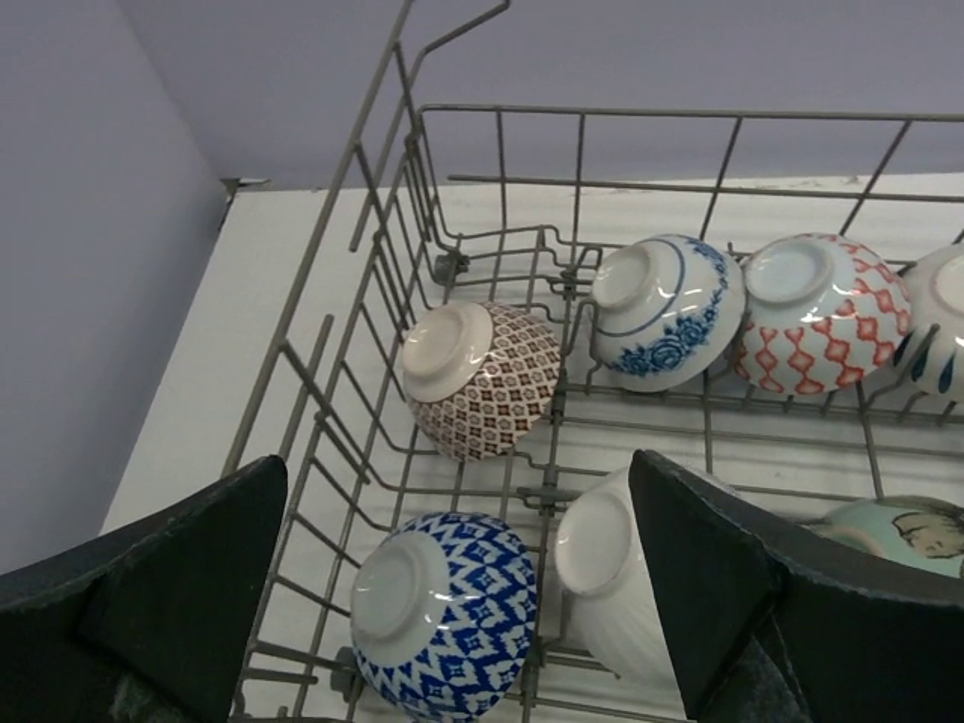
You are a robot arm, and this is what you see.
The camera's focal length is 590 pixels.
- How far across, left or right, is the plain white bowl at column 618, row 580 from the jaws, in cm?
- My estimate is 7.0 cm right.
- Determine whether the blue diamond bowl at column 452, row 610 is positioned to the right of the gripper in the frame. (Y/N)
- N
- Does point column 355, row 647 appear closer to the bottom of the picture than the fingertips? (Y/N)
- Y.
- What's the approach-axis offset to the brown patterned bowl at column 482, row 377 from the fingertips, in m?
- Approx. 0.154 m.
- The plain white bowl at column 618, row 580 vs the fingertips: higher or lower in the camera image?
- In the camera image, the plain white bowl at column 618, row 580 appears lower than the fingertips.
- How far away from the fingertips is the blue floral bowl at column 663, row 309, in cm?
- 26.5 cm, roughly.
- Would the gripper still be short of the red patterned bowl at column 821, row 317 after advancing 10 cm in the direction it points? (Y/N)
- Y
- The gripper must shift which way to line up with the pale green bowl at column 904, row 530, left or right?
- Easy: right.
